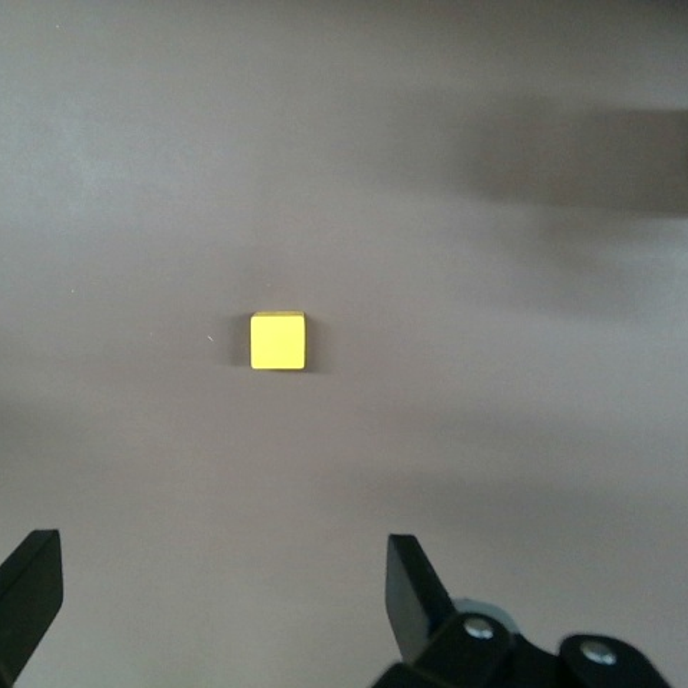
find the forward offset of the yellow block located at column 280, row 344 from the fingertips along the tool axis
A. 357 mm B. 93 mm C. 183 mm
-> A
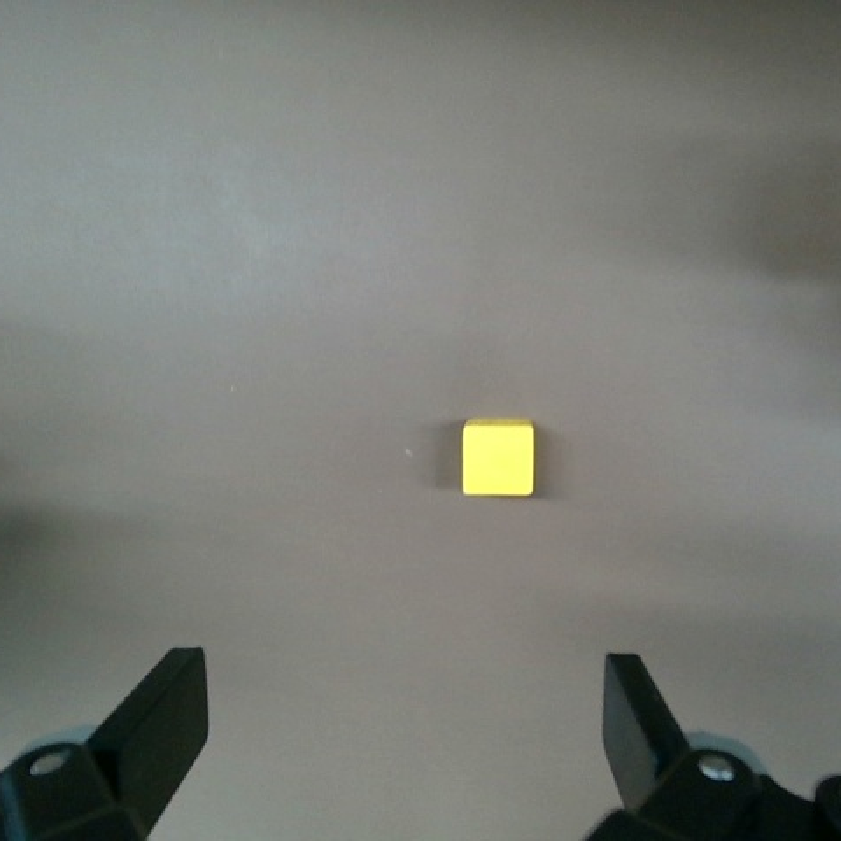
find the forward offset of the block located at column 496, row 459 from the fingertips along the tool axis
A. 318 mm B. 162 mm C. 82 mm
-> A
